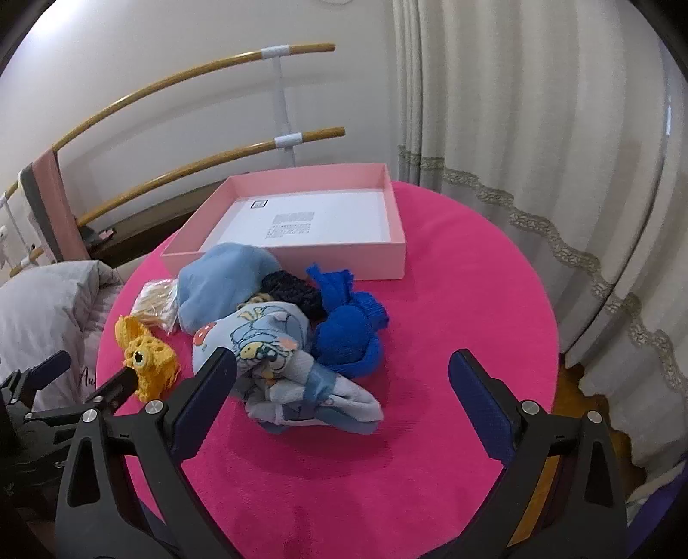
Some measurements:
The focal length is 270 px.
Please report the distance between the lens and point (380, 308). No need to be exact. 0.2 metres
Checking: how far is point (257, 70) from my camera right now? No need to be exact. 1.1 metres
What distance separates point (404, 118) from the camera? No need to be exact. 1.4 metres
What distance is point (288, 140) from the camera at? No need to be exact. 1.1 metres
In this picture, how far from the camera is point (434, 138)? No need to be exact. 1.2 metres
